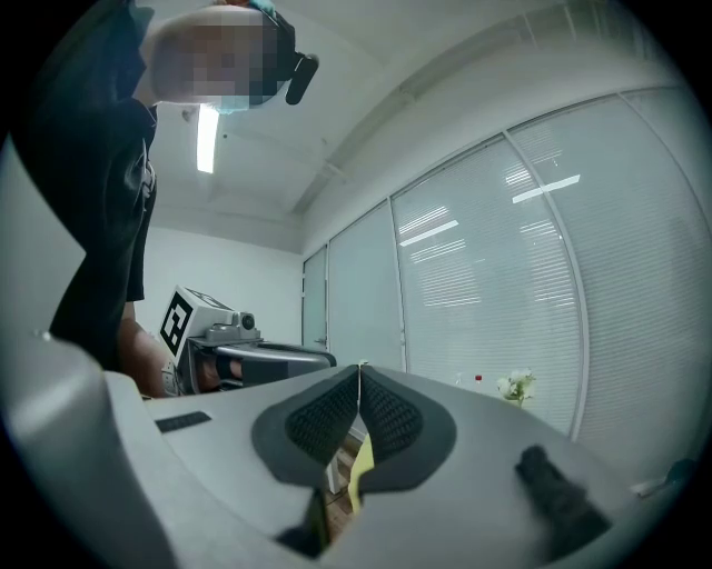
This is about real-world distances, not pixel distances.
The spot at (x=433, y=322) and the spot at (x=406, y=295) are 0.30m apart.
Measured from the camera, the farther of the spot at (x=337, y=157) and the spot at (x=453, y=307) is the spot at (x=337, y=157).
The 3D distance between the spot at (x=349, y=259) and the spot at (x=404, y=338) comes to 1.07m.
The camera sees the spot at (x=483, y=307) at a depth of 0.86m.
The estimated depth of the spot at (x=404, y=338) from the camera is 1.24m.
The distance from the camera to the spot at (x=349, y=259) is 1.90m.
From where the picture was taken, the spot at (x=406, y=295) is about 1.30m away.
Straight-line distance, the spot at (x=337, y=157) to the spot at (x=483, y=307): 2.69m.
